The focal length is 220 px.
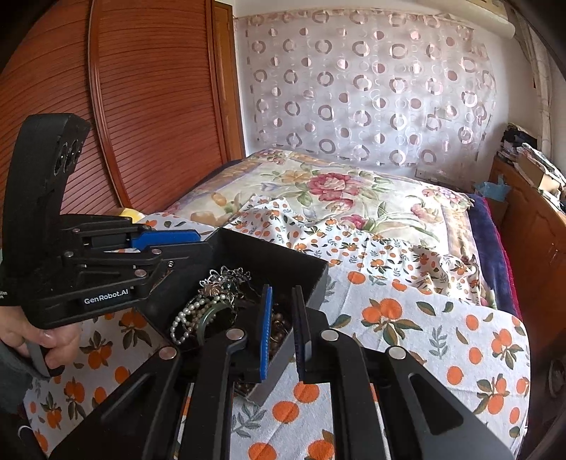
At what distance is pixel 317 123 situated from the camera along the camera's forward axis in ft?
5.85

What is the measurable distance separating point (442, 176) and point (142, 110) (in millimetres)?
2188

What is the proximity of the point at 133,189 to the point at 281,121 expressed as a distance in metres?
1.61

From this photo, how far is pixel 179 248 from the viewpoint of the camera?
0.14 m

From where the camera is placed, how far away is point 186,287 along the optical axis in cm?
20.6

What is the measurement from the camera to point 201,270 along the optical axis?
0.22m

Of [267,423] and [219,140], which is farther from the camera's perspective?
[219,140]

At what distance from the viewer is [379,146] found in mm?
1664

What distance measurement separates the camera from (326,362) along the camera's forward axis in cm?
7.0

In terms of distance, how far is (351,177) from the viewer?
1.08 m

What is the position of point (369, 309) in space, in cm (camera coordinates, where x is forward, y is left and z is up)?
(20.3, -9.0, -7.2)

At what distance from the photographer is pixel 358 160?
5.999ft

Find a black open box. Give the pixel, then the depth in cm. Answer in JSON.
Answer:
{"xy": [269, 255], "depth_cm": 21.2}

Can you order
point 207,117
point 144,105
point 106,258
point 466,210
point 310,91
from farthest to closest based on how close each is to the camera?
point 310,91
point 207,117
point 466,210
point 144,105
point 106,258

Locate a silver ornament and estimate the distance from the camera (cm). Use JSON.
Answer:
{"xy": [226, 280], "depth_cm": 22.7}

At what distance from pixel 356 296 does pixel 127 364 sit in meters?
0.26

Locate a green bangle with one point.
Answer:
(209, 318)

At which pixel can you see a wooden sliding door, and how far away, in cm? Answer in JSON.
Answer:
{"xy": [142, 124], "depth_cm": 70.2}

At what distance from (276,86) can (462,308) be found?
2.17 meters

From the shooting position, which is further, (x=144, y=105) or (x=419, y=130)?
(x=419, y=130)

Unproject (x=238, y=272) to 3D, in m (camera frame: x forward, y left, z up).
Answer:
(0.241, 0.049, -0.038)
